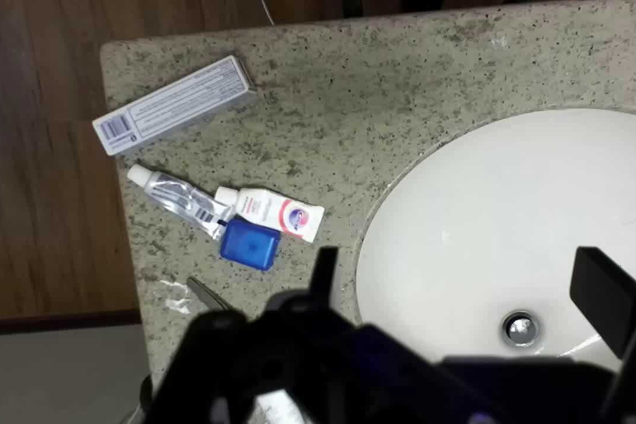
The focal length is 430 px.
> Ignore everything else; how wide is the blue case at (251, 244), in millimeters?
53 millimeters
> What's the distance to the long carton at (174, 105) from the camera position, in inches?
15.3 inches
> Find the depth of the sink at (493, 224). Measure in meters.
0.438 meters
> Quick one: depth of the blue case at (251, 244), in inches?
16.4 inches
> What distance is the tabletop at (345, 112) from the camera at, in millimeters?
409 millimeters
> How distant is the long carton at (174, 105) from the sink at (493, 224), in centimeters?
32.3 centimeters
